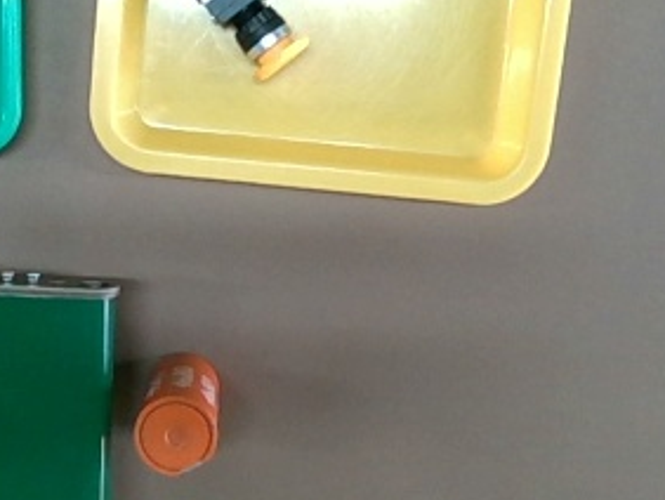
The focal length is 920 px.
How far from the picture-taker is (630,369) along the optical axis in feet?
1.960

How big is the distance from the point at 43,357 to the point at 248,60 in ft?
0.682

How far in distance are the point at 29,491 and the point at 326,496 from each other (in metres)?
0.189

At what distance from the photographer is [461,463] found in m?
0.598

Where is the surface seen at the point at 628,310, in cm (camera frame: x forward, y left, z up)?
(59.0, -18.2, -3.7)

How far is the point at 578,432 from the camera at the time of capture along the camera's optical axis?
0.602m

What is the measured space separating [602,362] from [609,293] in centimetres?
4.4

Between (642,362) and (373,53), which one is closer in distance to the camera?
(373,53)

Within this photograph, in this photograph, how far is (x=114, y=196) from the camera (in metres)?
0.542

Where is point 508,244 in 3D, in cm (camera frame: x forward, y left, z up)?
(57.3, -10.6, 0.4)

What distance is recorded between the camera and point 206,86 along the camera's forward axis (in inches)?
21.05

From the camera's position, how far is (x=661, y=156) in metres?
0.573

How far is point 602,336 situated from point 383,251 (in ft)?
0.488

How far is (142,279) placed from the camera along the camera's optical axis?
1.817 ft

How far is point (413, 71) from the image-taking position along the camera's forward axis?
54.7 cm

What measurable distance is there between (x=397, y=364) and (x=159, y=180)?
18.7 cm

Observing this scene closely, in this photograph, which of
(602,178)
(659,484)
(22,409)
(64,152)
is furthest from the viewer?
(659,484)

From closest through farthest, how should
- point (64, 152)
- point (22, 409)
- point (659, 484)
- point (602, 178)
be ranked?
point (22, 409) → point (64, 152) → point (602, 178) → point (659, 484)

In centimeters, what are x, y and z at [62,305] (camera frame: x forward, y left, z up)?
(48.3, 14.6, -3.0)

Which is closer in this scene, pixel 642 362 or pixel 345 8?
pixel 345 8

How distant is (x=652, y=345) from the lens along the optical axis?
596mm

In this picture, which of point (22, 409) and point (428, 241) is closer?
point (22, 409)

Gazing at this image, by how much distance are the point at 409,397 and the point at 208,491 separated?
5.53 inches
